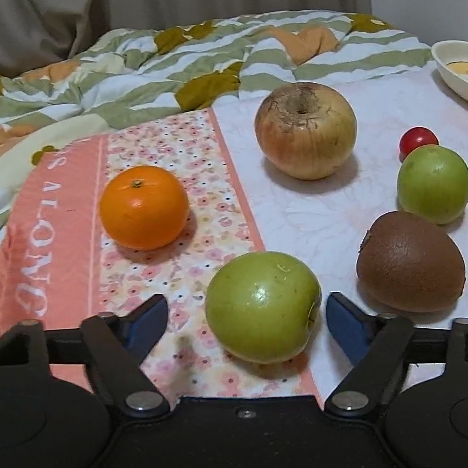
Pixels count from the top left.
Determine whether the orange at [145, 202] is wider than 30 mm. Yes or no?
yes

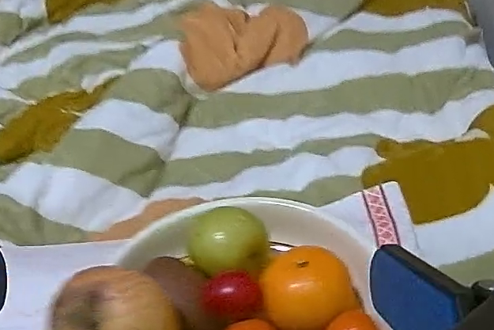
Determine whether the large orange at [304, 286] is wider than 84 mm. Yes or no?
no

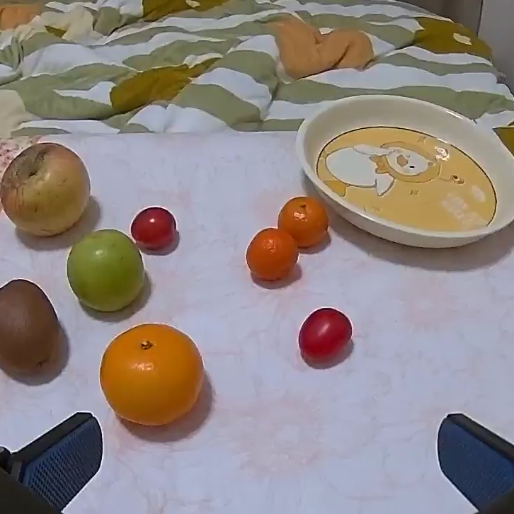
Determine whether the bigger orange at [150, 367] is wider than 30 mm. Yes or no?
yes

